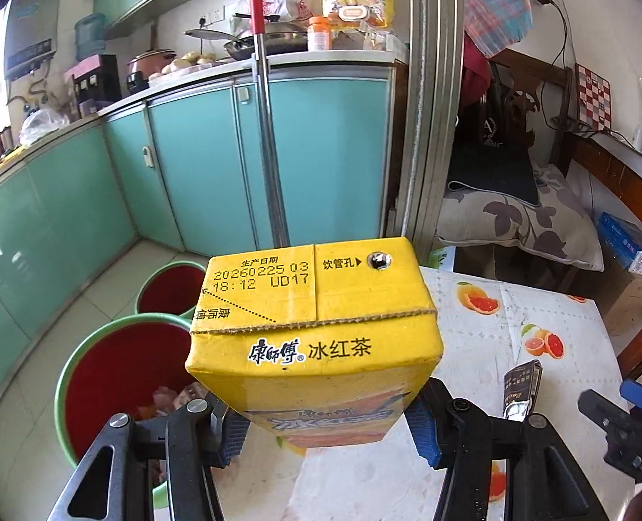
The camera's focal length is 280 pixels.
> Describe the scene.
A yellow drink carton with Chinese writing is between the jaws of a black gripper, above a table cover printed with fruit. Behind it is a kitchen with a curved counter holding pans and other items, and two round bins stand on the tiled floor. On the right, a patterned cushion rests on a wooden chair.
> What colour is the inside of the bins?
The inside of the bins is dark red.
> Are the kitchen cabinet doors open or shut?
The cabinet doors are shut.
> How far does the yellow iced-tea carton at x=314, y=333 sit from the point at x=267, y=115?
distance from the point at x=267, y=115 to the yellow iced-tea carton at x=314, y=333 is roughly 55.7 cm
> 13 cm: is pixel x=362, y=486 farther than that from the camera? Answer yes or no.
Yes
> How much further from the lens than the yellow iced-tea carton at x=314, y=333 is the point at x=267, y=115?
The depth of the point at x=267, y=115 exceeds that of the yellow iced-tea carton at x=314, y=333 by 44.9 cm.
